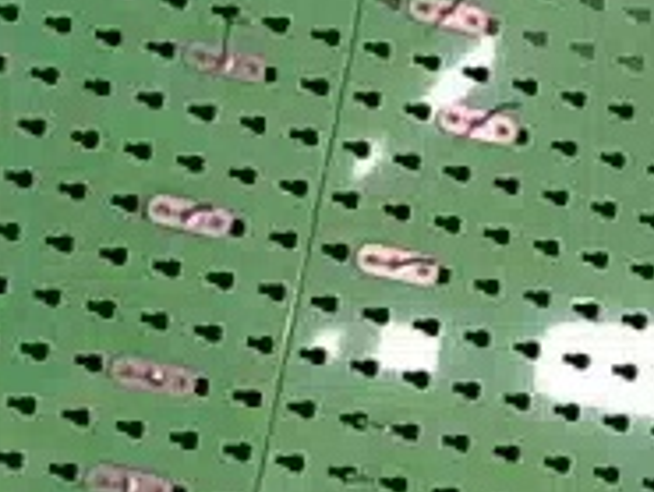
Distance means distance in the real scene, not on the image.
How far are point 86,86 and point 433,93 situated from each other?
331mm

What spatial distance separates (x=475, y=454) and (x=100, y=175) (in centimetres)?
43.6

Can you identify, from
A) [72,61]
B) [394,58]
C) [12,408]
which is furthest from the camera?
[394,58]

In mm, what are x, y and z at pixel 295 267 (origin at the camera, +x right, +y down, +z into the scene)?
(-32, 20, 715)

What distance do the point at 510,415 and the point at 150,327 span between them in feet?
1.145

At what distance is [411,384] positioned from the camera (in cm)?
75.6

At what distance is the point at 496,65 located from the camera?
2.553 ft

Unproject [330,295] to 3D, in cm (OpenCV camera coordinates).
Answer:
(0.1, 4.7, 71.8)

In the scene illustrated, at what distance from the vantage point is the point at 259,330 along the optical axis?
27.63 inches

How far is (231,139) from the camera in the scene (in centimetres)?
71.7

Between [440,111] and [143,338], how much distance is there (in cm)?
35.5

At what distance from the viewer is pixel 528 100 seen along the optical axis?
78.1 centimetres

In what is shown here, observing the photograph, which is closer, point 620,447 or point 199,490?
point 199,490

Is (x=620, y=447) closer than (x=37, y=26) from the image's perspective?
No

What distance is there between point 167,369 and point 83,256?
130 millimetres

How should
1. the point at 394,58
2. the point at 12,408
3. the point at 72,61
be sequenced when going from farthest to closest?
the point at 394,58 → the point at 72,61 → the point at 12,408

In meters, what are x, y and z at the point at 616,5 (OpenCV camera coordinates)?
(0.281, -0.236, 0.811)

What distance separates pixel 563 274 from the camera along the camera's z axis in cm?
76.8

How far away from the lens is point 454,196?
754 mm

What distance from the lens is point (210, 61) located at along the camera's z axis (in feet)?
2.364

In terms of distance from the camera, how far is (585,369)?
2.517 feet

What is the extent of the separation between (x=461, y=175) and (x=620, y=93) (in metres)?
0.178
